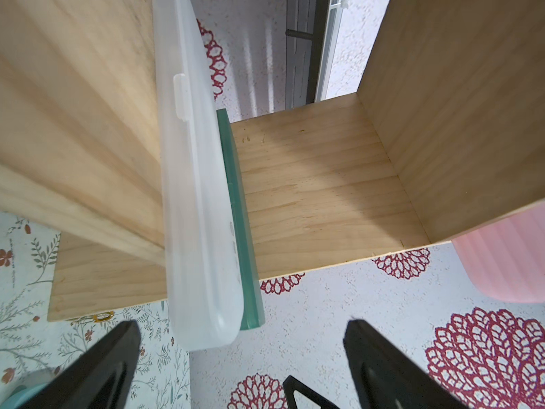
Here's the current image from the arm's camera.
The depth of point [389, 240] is 0.243 m.
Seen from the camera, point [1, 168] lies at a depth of 0.040 m.
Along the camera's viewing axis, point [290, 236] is 0.250 m out.
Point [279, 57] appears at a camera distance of 0.390 m.
